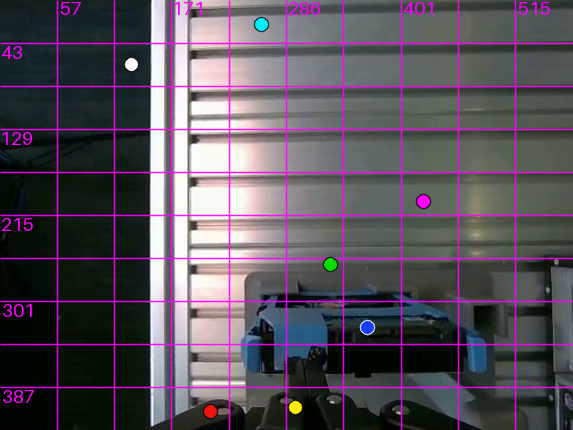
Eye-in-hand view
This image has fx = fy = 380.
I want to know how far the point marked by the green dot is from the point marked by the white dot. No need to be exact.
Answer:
1.14 metres.
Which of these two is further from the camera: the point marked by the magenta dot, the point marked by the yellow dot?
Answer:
The point marked by the magenta dot.
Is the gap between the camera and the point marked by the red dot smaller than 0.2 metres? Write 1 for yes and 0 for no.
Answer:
1
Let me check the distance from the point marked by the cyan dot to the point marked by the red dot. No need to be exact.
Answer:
0.34 metres.
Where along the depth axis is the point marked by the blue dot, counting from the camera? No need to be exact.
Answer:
0.19 metres.
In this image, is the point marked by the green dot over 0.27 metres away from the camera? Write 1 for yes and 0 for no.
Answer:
1
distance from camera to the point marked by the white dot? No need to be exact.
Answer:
1.21 metres.
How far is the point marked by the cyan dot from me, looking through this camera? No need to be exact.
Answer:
0.35 metres.
